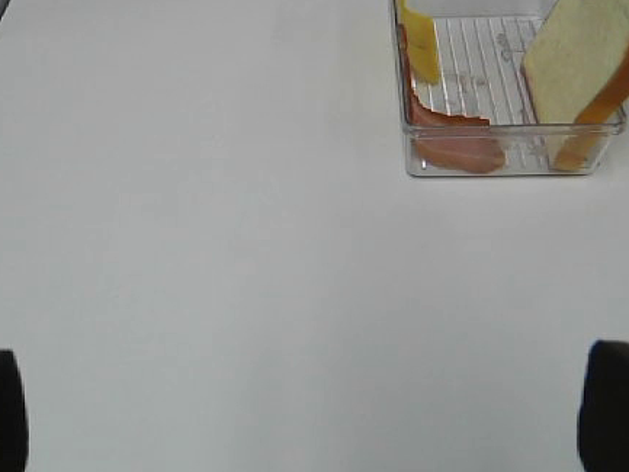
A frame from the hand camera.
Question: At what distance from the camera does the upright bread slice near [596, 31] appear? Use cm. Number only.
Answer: 43.6

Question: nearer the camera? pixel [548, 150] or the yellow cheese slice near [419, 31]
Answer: pixel [548, 150]

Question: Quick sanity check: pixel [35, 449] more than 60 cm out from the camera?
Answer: no

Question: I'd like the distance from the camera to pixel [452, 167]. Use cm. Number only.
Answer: 46.8

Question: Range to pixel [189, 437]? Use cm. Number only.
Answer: 36.7

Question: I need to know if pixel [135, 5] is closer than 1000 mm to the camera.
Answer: yes

